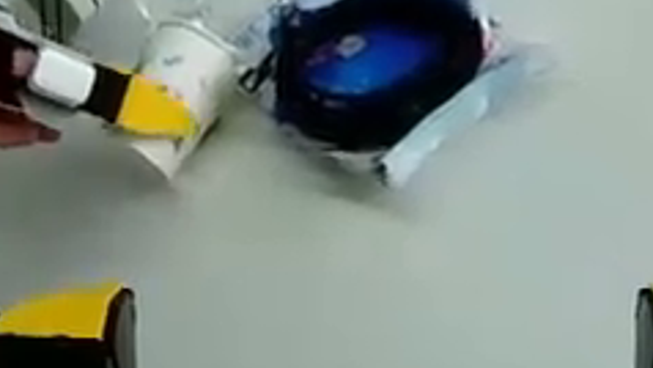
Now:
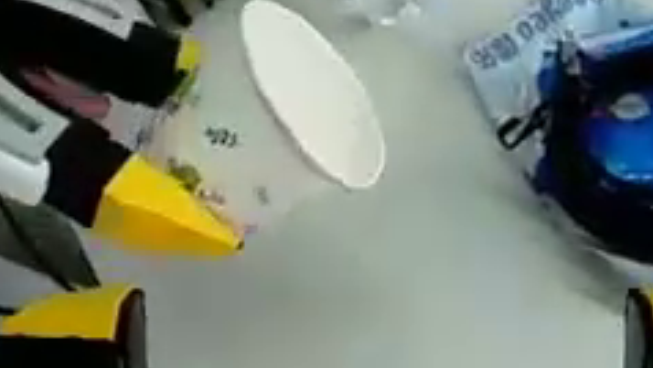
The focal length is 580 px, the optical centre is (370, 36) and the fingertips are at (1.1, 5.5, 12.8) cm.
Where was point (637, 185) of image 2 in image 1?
[351, 98]
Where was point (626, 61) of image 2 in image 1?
[339, 8]
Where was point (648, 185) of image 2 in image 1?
[359, 96]
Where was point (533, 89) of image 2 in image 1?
[267, 46]
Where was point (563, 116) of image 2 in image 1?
[287, 59]
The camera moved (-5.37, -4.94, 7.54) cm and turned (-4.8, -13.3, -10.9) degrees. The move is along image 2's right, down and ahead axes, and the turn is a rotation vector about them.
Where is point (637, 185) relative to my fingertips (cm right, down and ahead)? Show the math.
Same point in image 1: (351, 98)
Lens distortion: too large to triangulate
Depth ≈ 20.9 cm
Right of the camera ≈ 10.7 cm
Down from the camera ≈ 6.0 cm
Offset = (right, down, depth) − fingertips = (10.7, 6.0, 20.9) − (1.1, 5.5, 12.8) = (9.6, 0.5, 8.1) cm
Between the fingers? no
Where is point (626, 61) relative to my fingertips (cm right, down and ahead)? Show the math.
Same point in image 1: (339, 8)
Lens distortion: too large to triangulate
Depth ≈ 24.7 cm
Right of the camera ≈ 11.7 cm
Down from the camera ≈ 1.2 cm
Offset = (right, down, depth) − fingertips = (11.7, 1.2, 24.7) − (1.1, 5.5, 12.8) = (10.6, -4.3, 11.9) cm
Between the fingers? no
